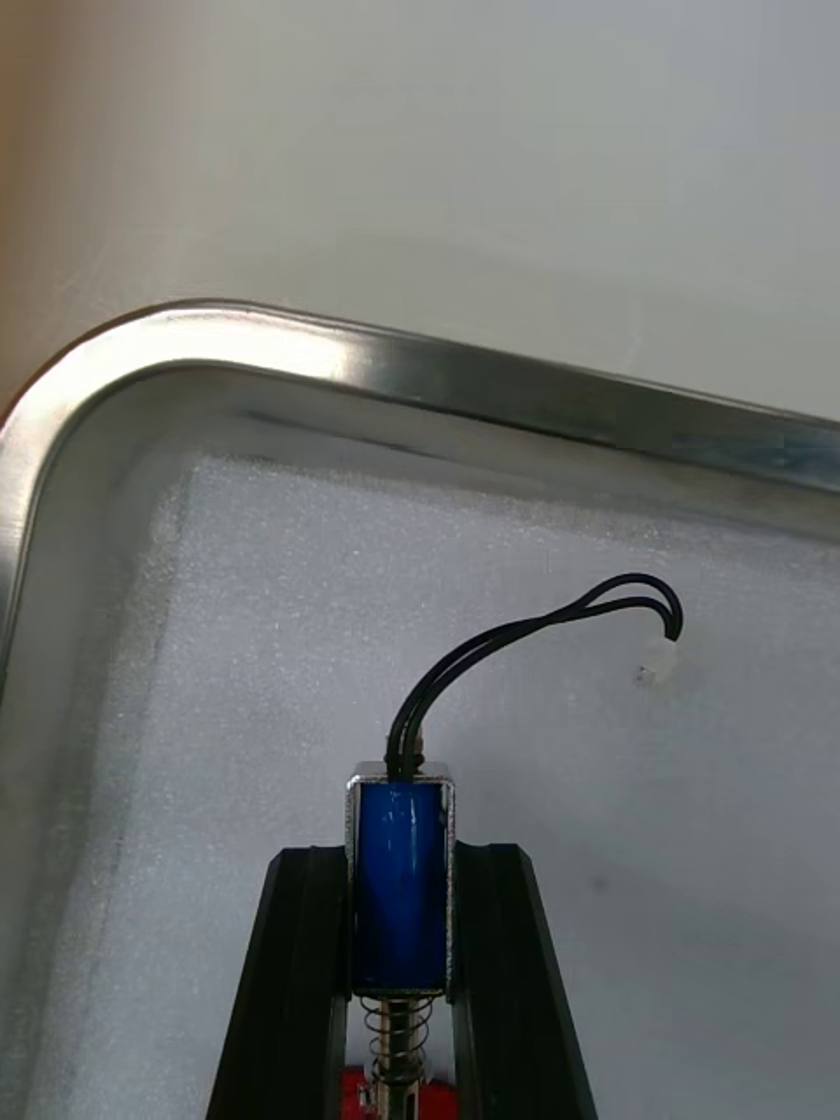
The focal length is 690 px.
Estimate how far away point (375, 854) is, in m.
0.09
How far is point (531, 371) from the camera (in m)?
0.11
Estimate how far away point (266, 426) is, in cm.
12.9
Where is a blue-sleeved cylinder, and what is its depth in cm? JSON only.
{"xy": [401, 842], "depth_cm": 9.4}
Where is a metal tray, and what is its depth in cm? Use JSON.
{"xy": [205, 578], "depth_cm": 13.8}
